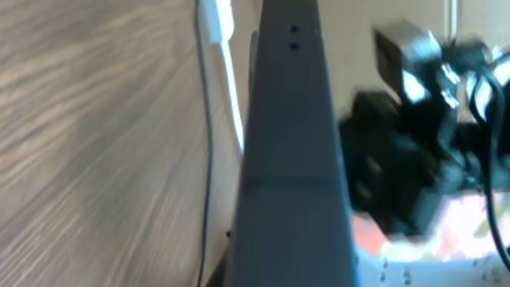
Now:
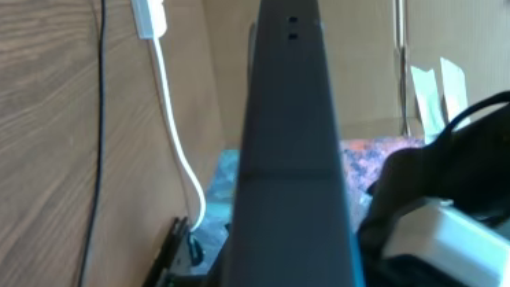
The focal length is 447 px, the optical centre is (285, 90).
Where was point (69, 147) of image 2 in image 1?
[165, 158]
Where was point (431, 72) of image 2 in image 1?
hidden
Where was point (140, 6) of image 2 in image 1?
[210, 10]
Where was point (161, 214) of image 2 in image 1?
[231, 211]
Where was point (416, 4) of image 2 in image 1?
out of view
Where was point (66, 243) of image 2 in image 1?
[167, 249]
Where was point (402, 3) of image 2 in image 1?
out of view
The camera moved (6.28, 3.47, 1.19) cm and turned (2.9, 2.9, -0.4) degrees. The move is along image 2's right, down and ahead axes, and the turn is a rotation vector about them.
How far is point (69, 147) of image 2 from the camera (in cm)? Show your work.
Same point in image 1: (165, 158)
Lens distortion: small
Corrected for the turn = (165, 158) rotated by (-2.9, -2.9, 0.4) degrees = (139, 182)
Parallax in x = 139 - 69 = 70 px
Pixels from centre = 139 - 285 = -146 px
Depth = (focal length · move right - pixels from centre · move ahead) / parallax = (447 · 6.28 - (-146) · 1.19) / 70 = (2807.16 - (-173.74)) / 70 = 2980.9 / 70 = 42.6 cm
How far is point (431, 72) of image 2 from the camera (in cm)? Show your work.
Same point in image 1: hidden, so can't triangulate
Depth ≈ 102.6 cm
